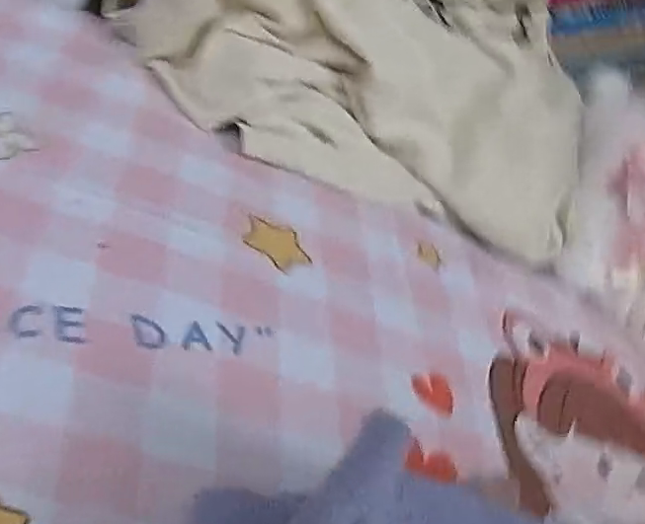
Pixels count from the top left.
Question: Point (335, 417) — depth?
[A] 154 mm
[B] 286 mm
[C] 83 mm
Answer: [B] 286 mm

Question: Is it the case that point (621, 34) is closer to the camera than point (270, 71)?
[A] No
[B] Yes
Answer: [A] No

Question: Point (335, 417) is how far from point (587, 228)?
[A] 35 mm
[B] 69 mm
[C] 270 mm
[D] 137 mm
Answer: [C] 270 mm

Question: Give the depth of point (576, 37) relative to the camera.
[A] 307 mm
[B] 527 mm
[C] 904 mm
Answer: [B] 527 mm

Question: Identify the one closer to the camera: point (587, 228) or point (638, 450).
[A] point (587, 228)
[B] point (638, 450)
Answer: [B] point (638, 450)

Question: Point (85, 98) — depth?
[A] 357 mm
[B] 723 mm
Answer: [A] 357 mm

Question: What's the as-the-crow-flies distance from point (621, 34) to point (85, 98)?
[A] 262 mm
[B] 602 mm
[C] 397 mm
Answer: [C] 397 mm

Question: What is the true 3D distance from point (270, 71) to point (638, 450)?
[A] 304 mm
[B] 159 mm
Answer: [A] 304 mm

